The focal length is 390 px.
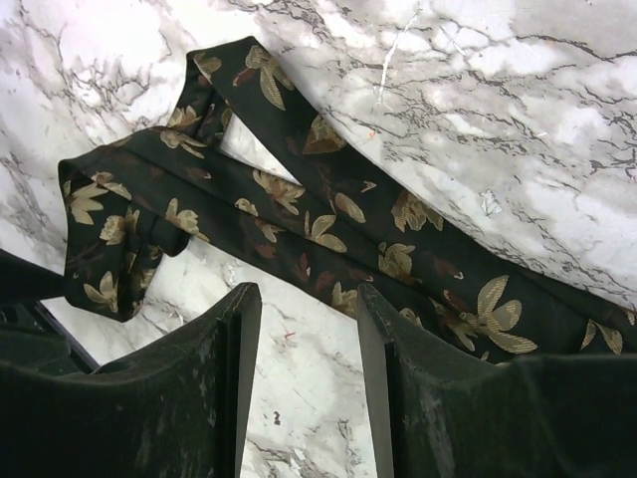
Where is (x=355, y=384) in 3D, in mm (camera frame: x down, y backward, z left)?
(82, -223, -20)

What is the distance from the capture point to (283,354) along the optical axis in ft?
0.79

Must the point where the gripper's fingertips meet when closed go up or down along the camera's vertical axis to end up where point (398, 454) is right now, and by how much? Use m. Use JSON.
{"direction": "down", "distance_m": 0.019}

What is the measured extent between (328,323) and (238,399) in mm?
116

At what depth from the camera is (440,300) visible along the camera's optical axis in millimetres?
181

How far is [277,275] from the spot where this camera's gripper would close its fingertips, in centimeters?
7.0

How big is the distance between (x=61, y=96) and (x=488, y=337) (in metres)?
0.33

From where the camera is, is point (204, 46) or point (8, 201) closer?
point (204, 46)

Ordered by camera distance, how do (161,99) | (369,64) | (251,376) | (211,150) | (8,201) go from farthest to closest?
1. (8,201)
2. (161,99)
3. (211,150)
4. (369,64)
5. (251,376)

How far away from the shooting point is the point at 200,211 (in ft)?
0.71

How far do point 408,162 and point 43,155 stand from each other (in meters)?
0.29

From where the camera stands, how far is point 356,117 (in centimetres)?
19.8

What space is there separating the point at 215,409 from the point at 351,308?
0.390 ft

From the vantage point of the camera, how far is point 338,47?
0.644 ft

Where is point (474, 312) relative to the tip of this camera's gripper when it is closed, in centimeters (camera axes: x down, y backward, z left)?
(1.2, -2.3, -7.3)

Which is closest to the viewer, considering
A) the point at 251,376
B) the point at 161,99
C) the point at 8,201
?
the point at 251,376

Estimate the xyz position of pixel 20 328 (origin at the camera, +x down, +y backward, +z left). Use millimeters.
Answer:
(49, -220, 172)

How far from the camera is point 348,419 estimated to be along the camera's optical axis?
0.749ft

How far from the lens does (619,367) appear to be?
0.107ft

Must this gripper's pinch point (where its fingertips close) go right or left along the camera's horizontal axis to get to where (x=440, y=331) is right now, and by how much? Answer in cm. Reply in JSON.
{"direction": "right", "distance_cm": 6.2}

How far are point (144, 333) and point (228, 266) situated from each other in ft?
0.33

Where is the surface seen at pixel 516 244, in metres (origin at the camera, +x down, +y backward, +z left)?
(0.001, -0.176, -0.088)

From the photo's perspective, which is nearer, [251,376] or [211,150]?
[251,376]

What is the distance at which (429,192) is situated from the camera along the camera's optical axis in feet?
0.62

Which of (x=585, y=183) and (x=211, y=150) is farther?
(x=211, y=150)

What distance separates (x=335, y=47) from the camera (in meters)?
0.20

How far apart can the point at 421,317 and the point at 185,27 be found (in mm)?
216
